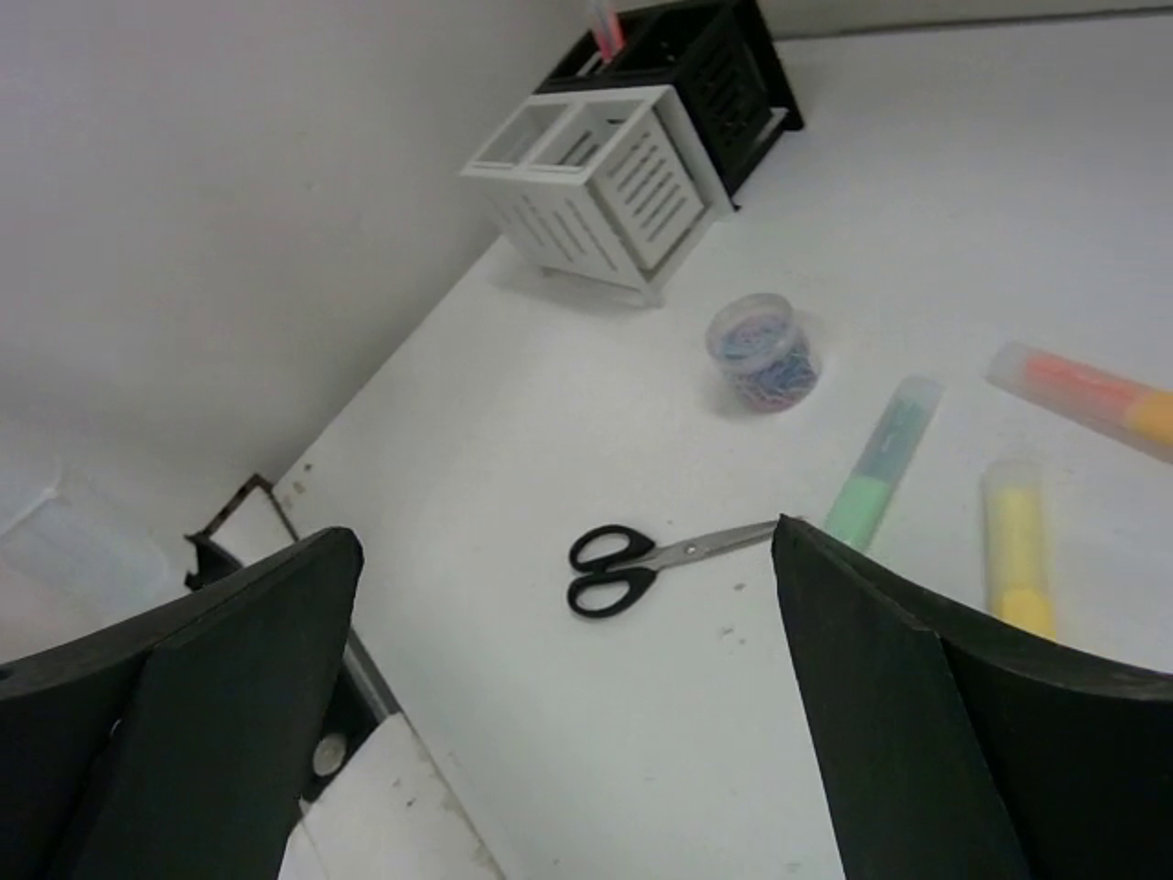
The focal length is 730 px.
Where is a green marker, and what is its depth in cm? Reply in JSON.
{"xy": [853, 521], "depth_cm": 39.6}
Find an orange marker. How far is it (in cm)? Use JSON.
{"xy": [1065, 385], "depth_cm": 37.2}
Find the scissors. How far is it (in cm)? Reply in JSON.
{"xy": [605, 569], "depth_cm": 47.1}
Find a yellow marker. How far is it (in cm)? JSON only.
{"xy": [1016, 536], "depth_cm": 34.1}
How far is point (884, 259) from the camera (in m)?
0.497
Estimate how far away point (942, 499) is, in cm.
38.0
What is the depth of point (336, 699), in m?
0.534
